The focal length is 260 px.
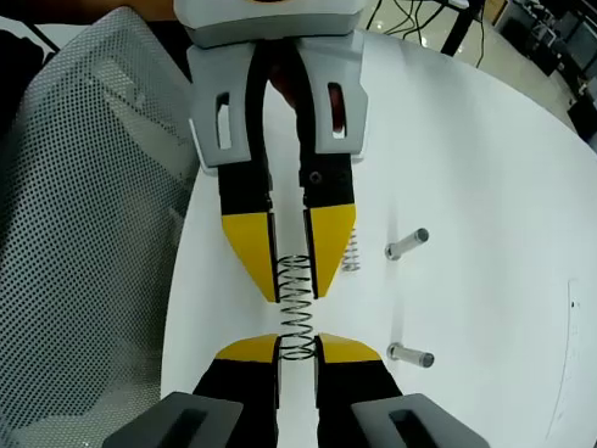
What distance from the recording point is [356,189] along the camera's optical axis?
0.831 ft

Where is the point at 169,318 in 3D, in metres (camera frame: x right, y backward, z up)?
(-0.114, -0.199, -0.084)

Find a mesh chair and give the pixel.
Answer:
(73, 253)

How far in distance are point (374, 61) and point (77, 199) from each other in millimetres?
423

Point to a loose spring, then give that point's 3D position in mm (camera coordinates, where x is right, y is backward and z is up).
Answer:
(352, 256), at (49, -227, -29)

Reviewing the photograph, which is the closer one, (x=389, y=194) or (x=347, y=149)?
(x=347, y=149)

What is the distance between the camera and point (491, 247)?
244 millimetres

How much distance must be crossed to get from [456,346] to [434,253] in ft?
0.328

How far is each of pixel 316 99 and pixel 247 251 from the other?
0.245 feet

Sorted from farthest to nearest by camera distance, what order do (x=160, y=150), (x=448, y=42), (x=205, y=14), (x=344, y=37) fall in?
(x=448, y=42), (x=160, y=150), (x=344, y=37), (x=205, y=14)

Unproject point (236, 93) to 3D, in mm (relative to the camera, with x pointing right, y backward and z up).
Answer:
(-26, -101, 58)

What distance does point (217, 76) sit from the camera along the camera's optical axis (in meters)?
0.098

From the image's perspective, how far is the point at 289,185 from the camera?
0.249 m

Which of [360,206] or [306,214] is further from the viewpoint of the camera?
[360,206]

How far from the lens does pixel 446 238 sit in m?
0.243

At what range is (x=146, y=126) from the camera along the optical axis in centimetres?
20.1

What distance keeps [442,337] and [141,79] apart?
0.373 m

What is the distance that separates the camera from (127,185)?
0.190m

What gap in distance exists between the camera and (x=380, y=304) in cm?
21.5
